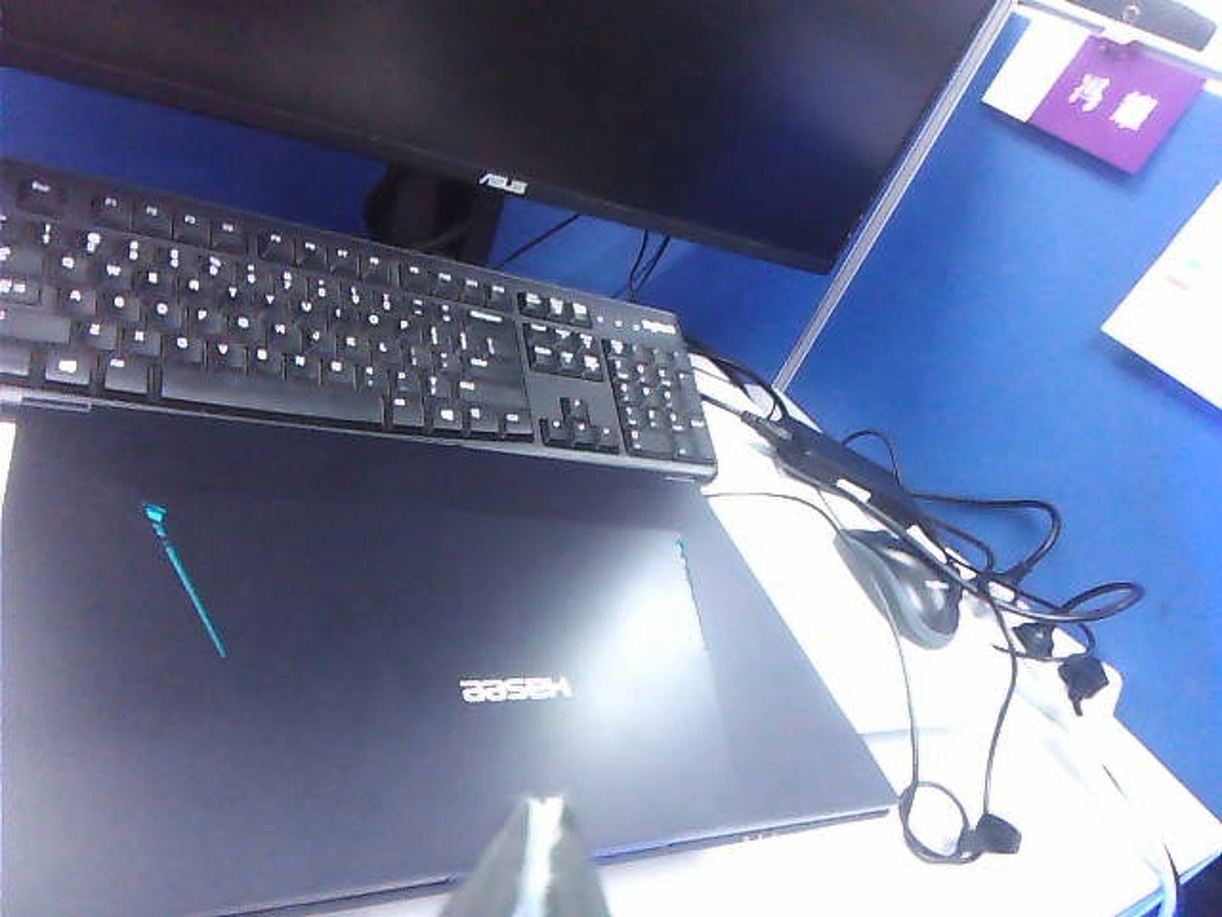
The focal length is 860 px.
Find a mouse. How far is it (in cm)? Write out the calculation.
Pixel: (902, 583)
Opposite edges: (837, 537), (956, 629)
Apparent size = sqrt((956 - 837)^2 + (629 - 537)^2) = 150 px
Actual size ≈ 10.2 cm
Depth = focal length * actual size / apparent size = 860 * 10.2 / 150 = 58.5 cm
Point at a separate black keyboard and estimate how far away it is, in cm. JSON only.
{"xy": [142, 297], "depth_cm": 44.4}
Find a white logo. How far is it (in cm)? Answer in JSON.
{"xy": [478, 688], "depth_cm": 34.8}
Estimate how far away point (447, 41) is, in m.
0.457
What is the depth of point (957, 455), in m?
0.794
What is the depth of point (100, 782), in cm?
25.9
